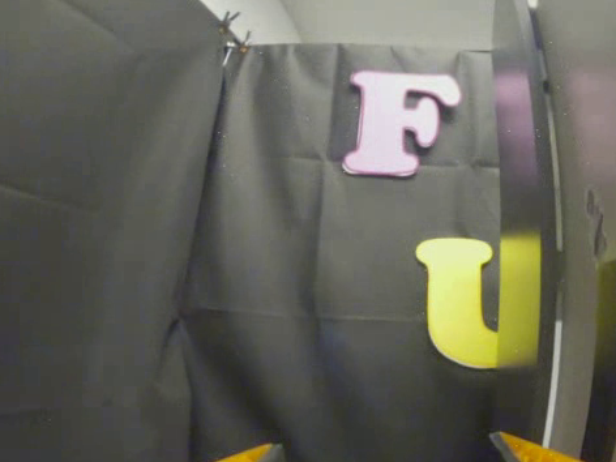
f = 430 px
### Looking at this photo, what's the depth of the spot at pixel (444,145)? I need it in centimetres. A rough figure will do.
108

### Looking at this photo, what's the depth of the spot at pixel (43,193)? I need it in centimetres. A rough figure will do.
67

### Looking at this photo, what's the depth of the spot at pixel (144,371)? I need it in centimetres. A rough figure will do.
84

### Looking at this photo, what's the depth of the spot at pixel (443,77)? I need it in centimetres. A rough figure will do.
116

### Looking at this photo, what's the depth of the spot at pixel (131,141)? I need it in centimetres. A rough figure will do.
90

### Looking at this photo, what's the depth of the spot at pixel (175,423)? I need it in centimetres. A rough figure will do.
87

